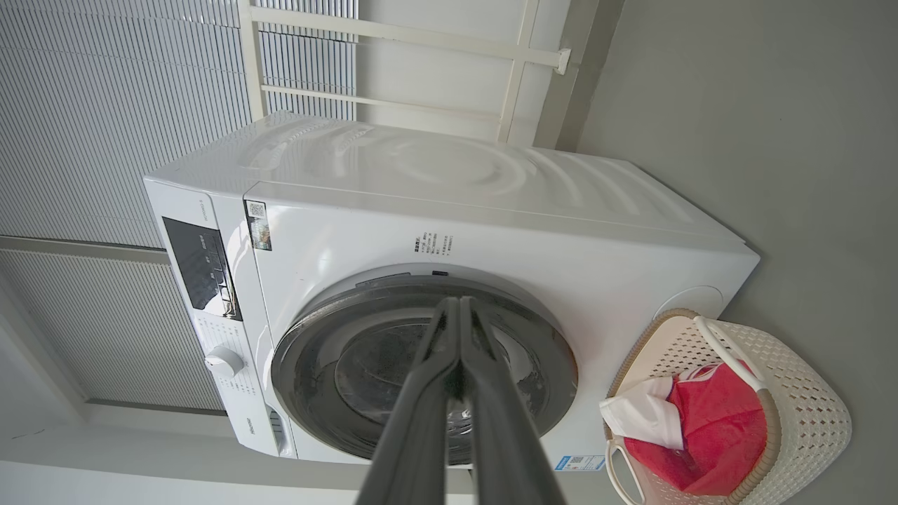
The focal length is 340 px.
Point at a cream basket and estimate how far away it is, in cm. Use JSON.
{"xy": [687, 341], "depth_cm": 49.0}
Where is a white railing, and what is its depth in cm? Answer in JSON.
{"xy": [519, 51], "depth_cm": 107.6}
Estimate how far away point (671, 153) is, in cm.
68.7
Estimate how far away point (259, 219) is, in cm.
42.5
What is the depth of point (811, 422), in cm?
31.0
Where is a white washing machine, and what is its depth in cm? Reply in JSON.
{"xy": [338, 221], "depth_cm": 42.3}
